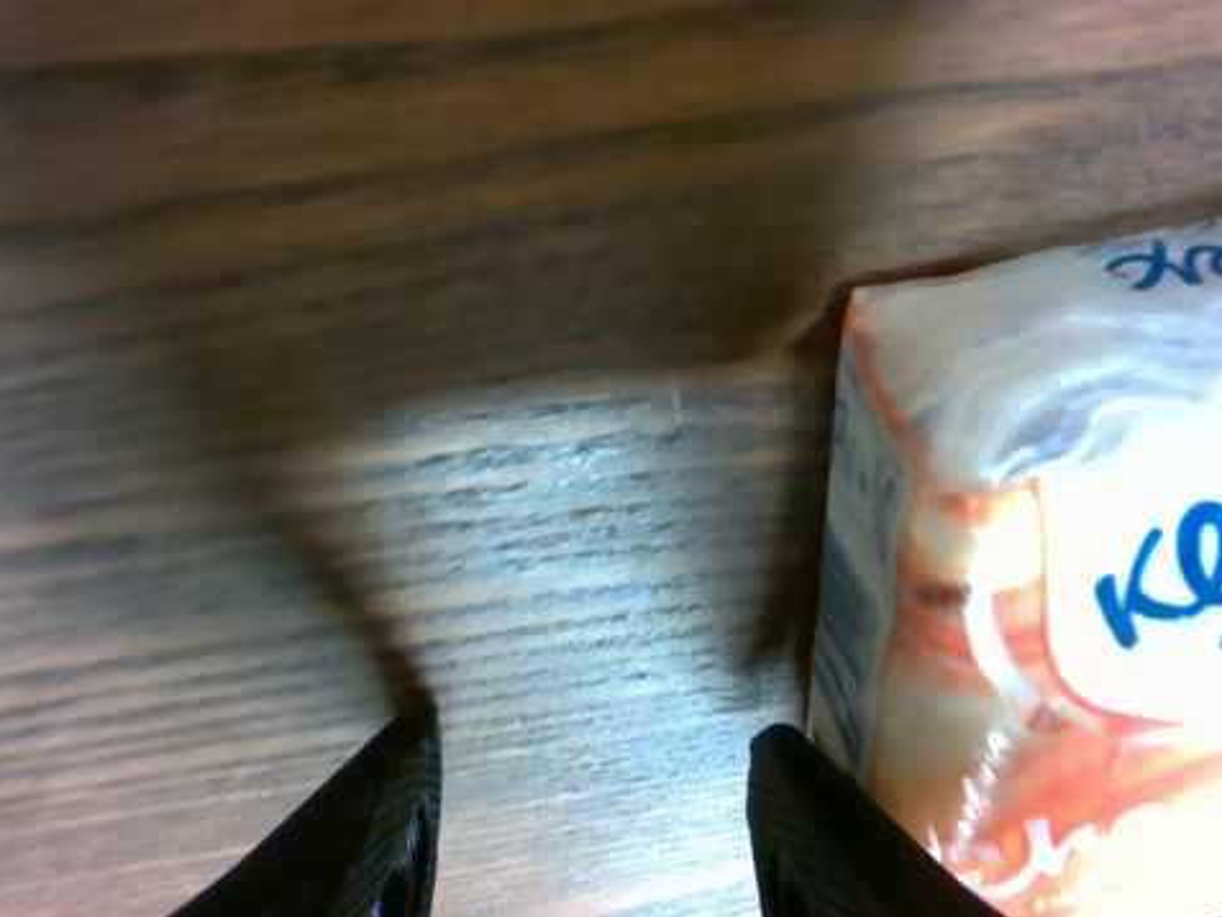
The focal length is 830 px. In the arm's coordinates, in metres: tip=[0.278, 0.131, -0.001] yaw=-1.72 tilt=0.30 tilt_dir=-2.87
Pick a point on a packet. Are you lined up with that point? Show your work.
Packet: at (1125, 636)
Going straight down, the gripper lands at: (596, 721)
Gap right in the picture ~ 0.037 m
Gap up in the picture ~ 0.039 m
Picture right, in the arm's axes = (cos(yaw), sin(yaw)) = (cos(-1.72), sin(-1.72)) = (-0.149, -0.989)
Picture up, in the arm's axes = (-sin(yaw), cos(yaw)) = (0.989, -0.149)
Move = gap right * picture right + gap up * picture up = 0.037 * (-0.149, -0.989) + 0.039 * (0.989, -0.149) = (0.033, -0.042) m
Target = tip + move = (0.278, 0.131) + (0.033, -0.042) = (0.311, 0.089) m
Distance to move = sqrt(0.033**2 + (-0.042)**2) = 0.053 m
Lined up (within 0.02 m)? 0.053 >= 0.02, so no
